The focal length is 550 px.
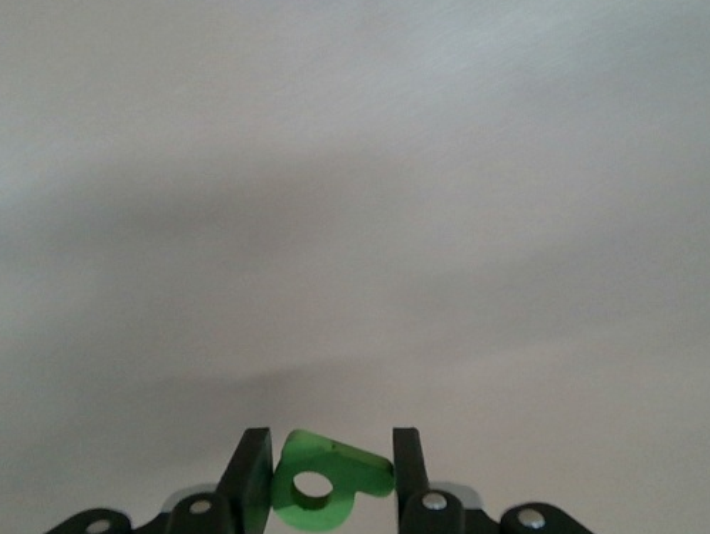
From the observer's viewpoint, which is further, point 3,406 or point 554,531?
point 3,406

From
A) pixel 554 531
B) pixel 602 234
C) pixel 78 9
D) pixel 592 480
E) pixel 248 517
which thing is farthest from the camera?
pixel 592 480

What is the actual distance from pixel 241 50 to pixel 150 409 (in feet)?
0.525

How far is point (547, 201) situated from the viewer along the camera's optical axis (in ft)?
0.777

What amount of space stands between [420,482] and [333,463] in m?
0.031

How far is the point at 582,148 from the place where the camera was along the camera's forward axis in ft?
0.761

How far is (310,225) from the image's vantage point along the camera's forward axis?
0.233m

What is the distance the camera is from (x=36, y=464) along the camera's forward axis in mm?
253

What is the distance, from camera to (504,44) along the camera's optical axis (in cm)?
21.9

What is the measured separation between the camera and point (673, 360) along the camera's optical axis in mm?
261

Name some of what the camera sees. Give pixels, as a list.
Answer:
- green letter [323,486]

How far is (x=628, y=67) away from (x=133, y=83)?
0.662ft

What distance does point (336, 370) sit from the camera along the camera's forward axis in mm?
251

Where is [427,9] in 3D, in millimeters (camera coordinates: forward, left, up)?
(214, -29, 102)

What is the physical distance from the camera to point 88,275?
23.3 cm

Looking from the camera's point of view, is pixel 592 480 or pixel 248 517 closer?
pixel 248 517

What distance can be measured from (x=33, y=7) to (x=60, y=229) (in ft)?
0.279

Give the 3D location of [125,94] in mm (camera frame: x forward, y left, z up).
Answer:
(216, 90, 68)
